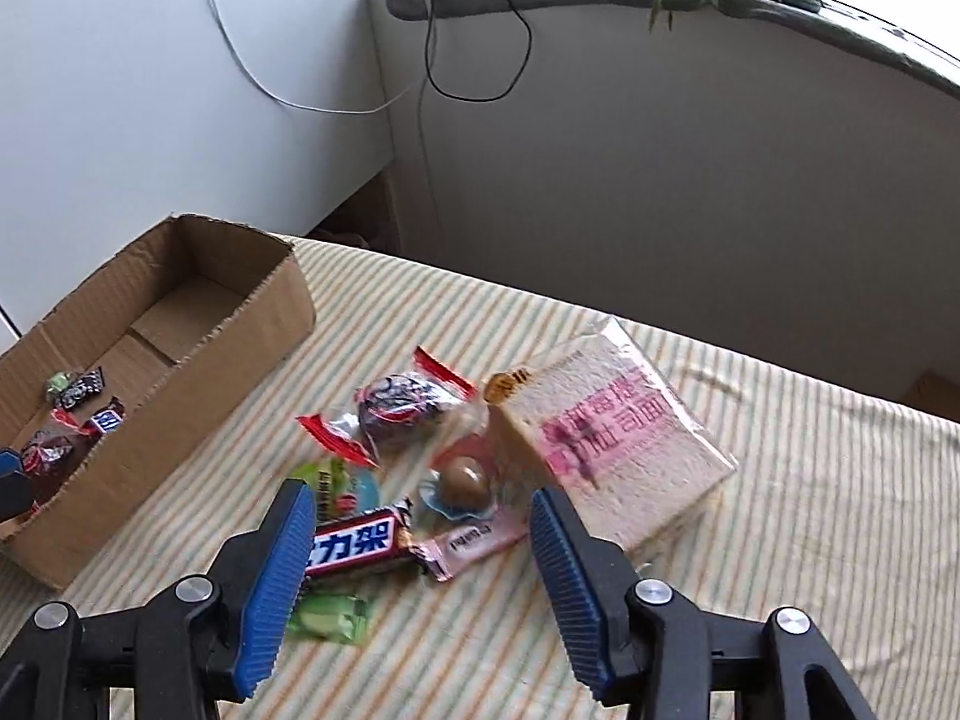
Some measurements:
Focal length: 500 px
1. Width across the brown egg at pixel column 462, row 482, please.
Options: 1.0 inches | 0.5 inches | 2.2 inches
1.0 inches
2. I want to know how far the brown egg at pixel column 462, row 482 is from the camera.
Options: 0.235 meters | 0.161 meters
0.235 meters
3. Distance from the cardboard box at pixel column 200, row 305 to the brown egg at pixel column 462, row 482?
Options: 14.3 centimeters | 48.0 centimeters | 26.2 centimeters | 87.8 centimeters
26.2 centimeters
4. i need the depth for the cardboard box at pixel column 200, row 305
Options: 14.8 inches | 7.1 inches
14.8 inches
